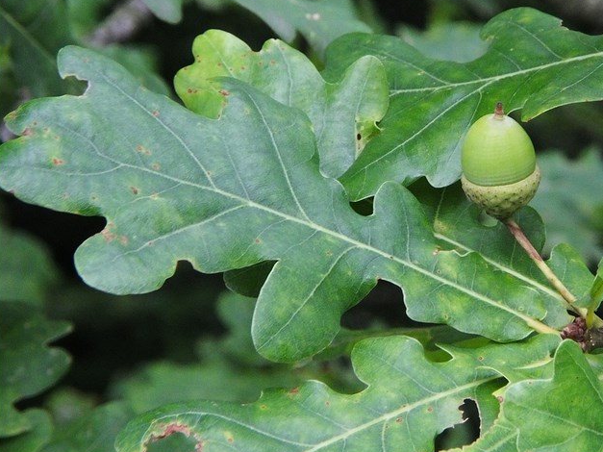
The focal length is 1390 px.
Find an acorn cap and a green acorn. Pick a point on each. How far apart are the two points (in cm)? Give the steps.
Acorn cap: pixel (502, 194), depth ~ 29.2 cm
Green acorn: pixel (498, 164), depth ~ 28.9 cm
Difference across the image ~ 0.6 cm
Depth difference = 29.2 - 28.9 = 0.3 cm
Distance = sqrt(difference across the image**2 + depth difference**2) = sqrt(0.6**2 + 0.3**2) = 0.7 cm
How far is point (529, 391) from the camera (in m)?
0.267
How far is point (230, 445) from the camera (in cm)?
27.8
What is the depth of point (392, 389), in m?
0.287
